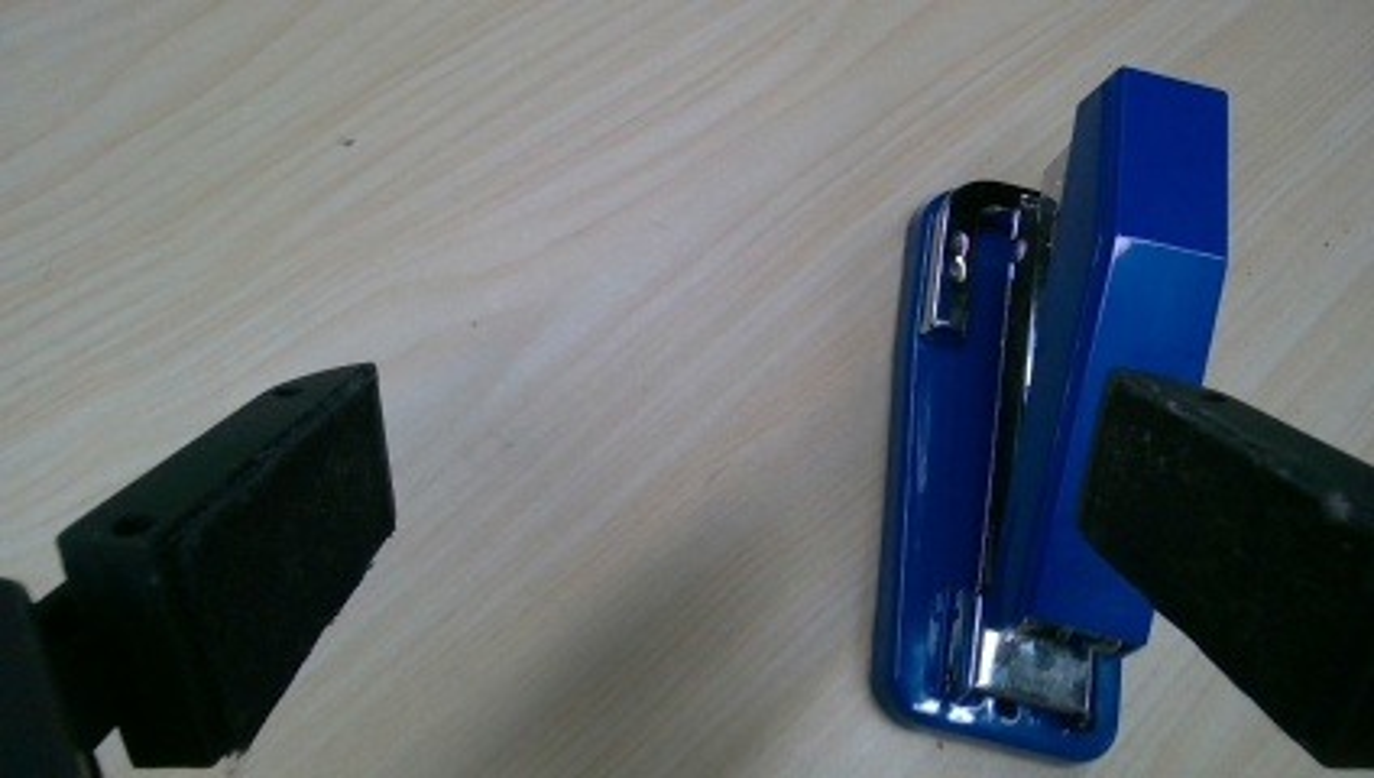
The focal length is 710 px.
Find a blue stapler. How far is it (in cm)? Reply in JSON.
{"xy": [1061, 277], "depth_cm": 14.0}
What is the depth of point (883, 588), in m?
0.15
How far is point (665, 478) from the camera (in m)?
0.16
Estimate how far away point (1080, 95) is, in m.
0.22
